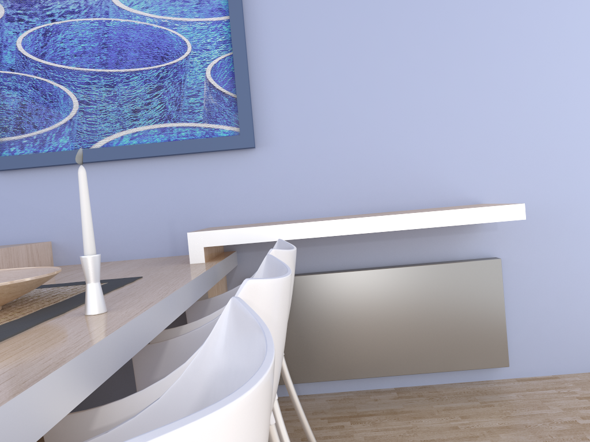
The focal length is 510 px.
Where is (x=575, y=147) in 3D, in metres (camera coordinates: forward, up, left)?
(2.39, 0.35, -1.31)

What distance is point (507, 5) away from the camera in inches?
93.5

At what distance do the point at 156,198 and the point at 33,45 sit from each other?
2.93 ft

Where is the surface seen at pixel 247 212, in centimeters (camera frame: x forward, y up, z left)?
(243, 4, 23)

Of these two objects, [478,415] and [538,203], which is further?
[538,203]

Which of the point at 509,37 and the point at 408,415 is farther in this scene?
the point at 509,37

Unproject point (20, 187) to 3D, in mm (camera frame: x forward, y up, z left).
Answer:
(2446, 161, 1314)

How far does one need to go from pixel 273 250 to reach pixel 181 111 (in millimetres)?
1179

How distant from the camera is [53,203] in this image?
2.45 meters

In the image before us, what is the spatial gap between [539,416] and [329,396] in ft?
2.94

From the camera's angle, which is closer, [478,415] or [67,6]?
[478,415]

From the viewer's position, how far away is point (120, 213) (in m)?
2.44

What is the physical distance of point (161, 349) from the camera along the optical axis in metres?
1.29

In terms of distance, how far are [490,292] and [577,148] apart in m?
0.79

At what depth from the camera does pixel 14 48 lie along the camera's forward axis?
2358 millimetres

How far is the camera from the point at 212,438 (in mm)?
324

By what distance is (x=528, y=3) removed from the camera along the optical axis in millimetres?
2372

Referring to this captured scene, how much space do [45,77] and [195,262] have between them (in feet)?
3.89

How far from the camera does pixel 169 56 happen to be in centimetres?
234

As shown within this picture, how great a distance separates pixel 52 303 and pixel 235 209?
124 cm

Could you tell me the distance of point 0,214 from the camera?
245cm
